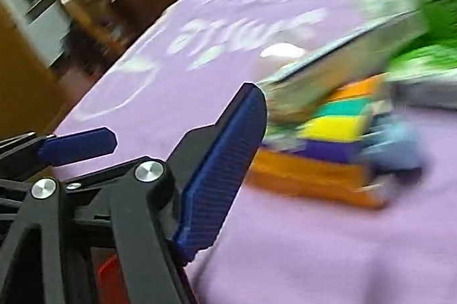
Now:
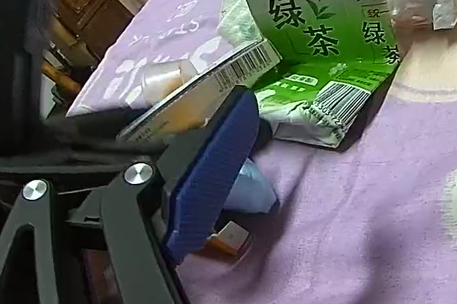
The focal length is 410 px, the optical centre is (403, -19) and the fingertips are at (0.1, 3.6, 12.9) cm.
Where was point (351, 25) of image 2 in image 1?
out of view
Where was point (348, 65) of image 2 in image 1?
out of view
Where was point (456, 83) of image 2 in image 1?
out of view
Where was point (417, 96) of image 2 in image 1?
out of view
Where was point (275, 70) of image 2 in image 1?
[416, 42]
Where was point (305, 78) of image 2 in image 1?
[454, 51]
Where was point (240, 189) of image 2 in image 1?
[394, 148]
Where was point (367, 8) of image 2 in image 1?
out of view
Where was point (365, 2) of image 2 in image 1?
out of view
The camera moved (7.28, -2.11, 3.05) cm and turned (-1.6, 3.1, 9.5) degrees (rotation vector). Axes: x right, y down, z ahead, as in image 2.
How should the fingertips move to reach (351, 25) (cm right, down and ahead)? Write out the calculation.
Match in image 1: out of view, so can't triangulate
Depth by eye ≈ 20.5 cm
Right of the camera = (x - centre x) · depth / focal length = (351 - 403) · 20.5 / 410 = -2.6 cm
Down from the camera = (y - centre y) · depth / focal length = (25 - (-19)) · 20.5 / 410 = 2.2 cm
Offset = (right, down, depth) - fingertips = (-2.6, 2.2, 20.5) - (0.1, 3.6, 12.9) = (-2.7, -1.4, 7.6) cm
Between the fingers? no
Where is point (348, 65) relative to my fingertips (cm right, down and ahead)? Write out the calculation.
Match in image 1: out of view, so can't triangulate
Depth by eye ≈ 20.8 cm
Right of the camera = (x - centre x) · depth / focal length = (348 - 403) · 20.8 / 410 = -2.8 cm
Down from the camera = (y - centre y) · depth / focal length = (65 - (-19)) · 20.8 / 410 = 4.3 cm
Offset = (right, down, depth) - fingertips = (-2.8, 4.3, 20.8) - (0.1, 3.6, 12.9) = (-2.9, 0.7, 7.9) cm
Between the fingers? no
